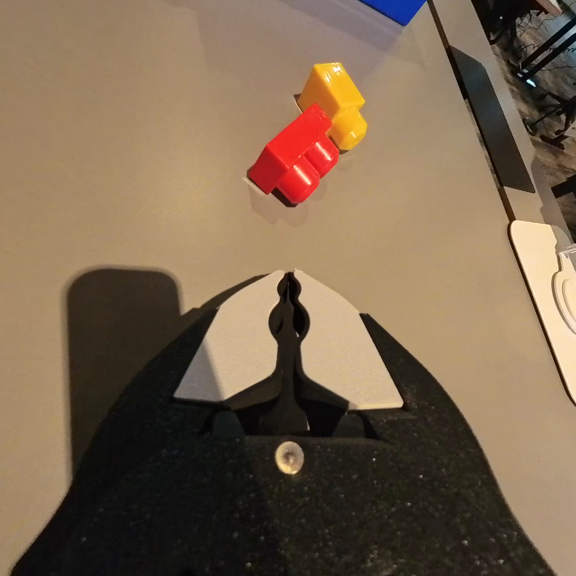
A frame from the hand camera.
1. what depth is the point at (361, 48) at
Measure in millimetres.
275 millimetres
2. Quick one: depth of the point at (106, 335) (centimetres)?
11.5 centimetres
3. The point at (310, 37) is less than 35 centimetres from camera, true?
Yes
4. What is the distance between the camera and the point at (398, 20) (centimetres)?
32.5 centimetres
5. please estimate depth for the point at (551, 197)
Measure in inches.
15.3 inches
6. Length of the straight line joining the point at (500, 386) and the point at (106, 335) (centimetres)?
30.4 centimetres
